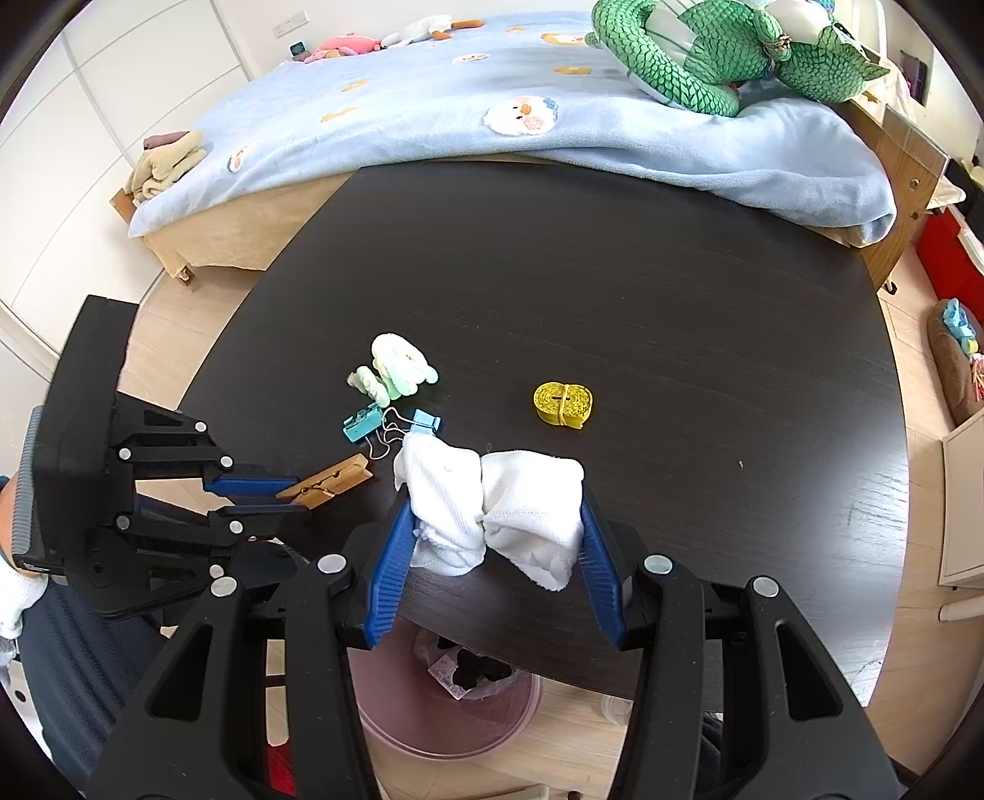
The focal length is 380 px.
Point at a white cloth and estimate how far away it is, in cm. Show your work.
Pixel: (531, 493)
Endpoints: (483, 520), (581, 521)
Apparent size = √((581 − 483)² + (521 − 520)²) = 98 px
True size ≈ 2.7 cm
Depth = focal length × true size / apparent size = 380 × 2.7 / 98 = 10.5 cm
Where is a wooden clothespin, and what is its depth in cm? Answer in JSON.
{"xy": [346, 473], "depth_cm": 19.2}
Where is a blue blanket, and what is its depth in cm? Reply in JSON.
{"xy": [531, 90], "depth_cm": 35.2}
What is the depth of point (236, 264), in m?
0.783
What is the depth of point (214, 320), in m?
0.949
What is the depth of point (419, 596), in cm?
17.0
